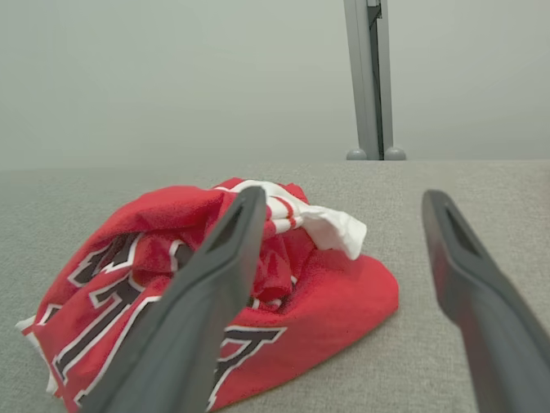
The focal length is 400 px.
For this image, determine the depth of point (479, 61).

Its depth is about 55.3 cm.

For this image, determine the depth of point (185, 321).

Its depth is about 7.3 cm.

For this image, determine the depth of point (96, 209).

Its depth is about 42.4 cm.

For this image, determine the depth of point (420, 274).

Its depth is about 25.1 cm.

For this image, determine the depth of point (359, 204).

Its depth is about 33.8 cm.

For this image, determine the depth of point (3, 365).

Its depth is about 27.1 cm.

